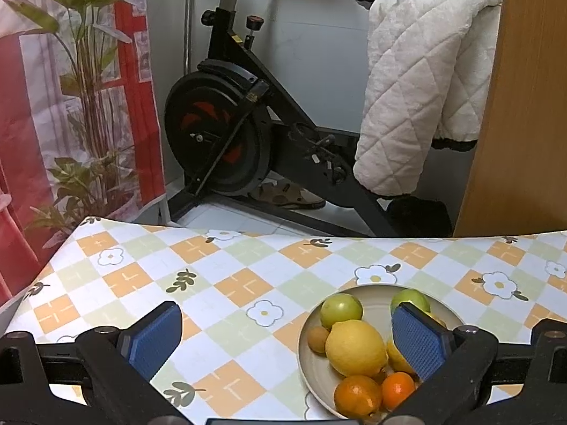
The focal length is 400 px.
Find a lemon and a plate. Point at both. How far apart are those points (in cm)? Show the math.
Lemon: pixel (356, 346), depth ≈ 36.5 cm
Plate: pixel (309, 365), depth ≈ 39.4 cm
Difference across the image ≈ 5.3 cm
Depth difference = 39.4 − 36.5 = 2.9 cm
Total distance = √(difference across the image² + depth difference²) = √(5.3² + 2.9²) = 6.0 cm
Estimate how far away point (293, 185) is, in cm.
158.6
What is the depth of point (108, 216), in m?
1.081
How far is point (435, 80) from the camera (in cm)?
76.6
